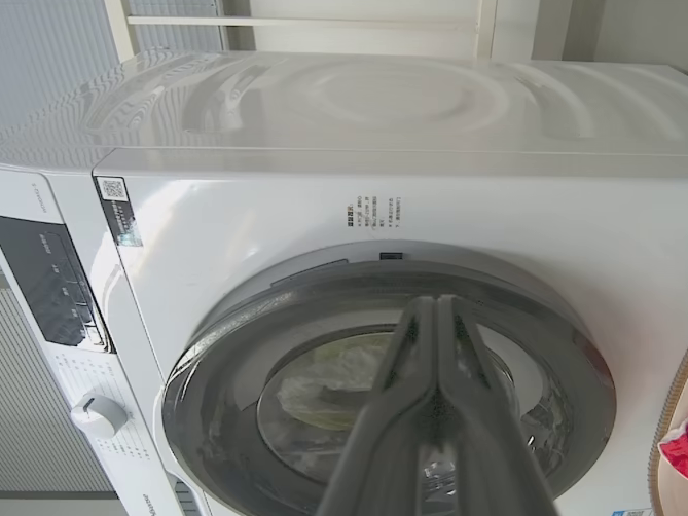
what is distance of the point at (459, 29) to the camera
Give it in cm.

124.8

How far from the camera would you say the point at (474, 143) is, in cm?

47.2

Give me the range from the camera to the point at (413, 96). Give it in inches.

23.8

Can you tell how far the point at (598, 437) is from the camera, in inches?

20.6

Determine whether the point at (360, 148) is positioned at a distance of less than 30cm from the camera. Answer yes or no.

No

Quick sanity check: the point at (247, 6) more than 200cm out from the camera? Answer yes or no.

No

